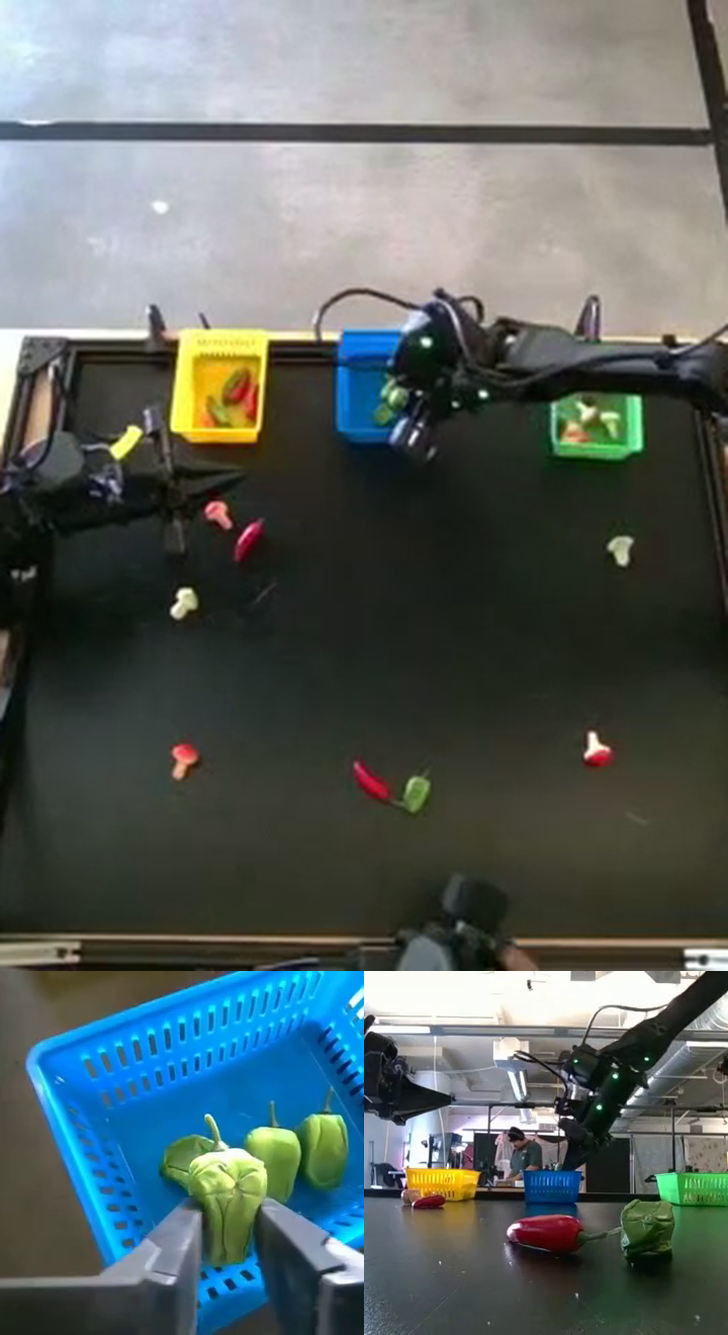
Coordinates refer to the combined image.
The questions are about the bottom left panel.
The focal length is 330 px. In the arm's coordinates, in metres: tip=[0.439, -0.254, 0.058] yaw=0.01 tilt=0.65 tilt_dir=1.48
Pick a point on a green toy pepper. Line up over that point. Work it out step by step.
Green toy pepper: at (226, 1190)
Where the gripper would land: (234, 1209)
Offset right in the image ≈ -0.005 m
Offset up in the image ≈ 0.004 m
Image right, in the arm's axes = (cos(yaw), sin(yaw)) = (cos(0.01), sin(0.01)) = (1.000, 0.010)
Image up, in the arm's axes = (-sin(yaw), cos(yaw)) = (-0.010, 1.000)
Move = offset right × image right + offset up × image up = -0.005 × (1.000, 0.010) + 0.004 × (-0.010, 1.000) = (-0.005, 0.004) m
Target = tip + move = (0.439, -0.254) + (-0.005, 0.004) = (0.434, -0.250) m
Distance to move = √((-0.005)² + 0.004²) = 0.006 m
Lined up already (within 0.02 m)? 0.006 < 0.02, so yes
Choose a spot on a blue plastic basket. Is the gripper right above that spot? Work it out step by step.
Blue plastic basket: at (115, 1082)
Where the gripper would land: (234, 1209)
Offset right in the image ≈ -0.049 m
Offset up in the image ≈ 0.060 m
Image right, in the arm's axes = (cos(yaw), sin(yaw)) = (cos(0.01), sin(0.01)) = (1.000, 0.010)
Image up, in the arm's axes = (-sin(yaw), cos(yaw)) = (-0.010, 1.000)
Move = offset right × image right + offset up × image up = -0.049 × (1.000, 0.010) + 0.060 × (-0.010, 1.000) = (-0.050, 0.060) m
Target = tip + move = (0.439, -0.254) + (-0.050, 0.060) = (0.389, -0.194) m
Distance to move = √((-0.050)² + 0.060²) = 0.078 m
Lined up (within 0.02 m)? 0.078 ≥ 0.02, so no
